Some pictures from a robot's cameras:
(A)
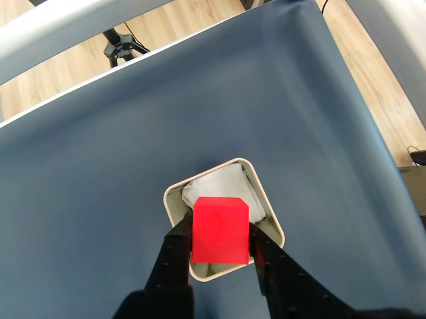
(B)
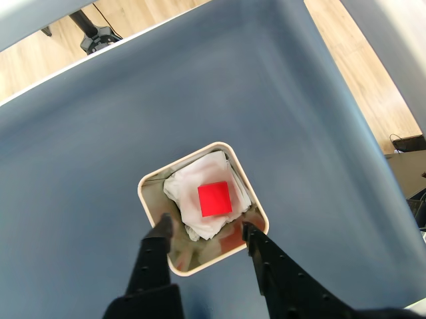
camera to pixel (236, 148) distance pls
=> 19.6 centimetres
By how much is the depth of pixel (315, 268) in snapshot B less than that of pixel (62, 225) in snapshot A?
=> 2.9 centimetres
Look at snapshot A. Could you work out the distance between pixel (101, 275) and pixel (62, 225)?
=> 8.3 centimetres
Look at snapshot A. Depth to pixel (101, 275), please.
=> 20.8 centimetres
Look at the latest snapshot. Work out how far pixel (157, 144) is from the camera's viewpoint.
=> 19.9 centimetres
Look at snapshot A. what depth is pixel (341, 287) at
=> 19.3 centimetres
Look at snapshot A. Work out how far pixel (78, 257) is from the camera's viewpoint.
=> 21.1 centimetres
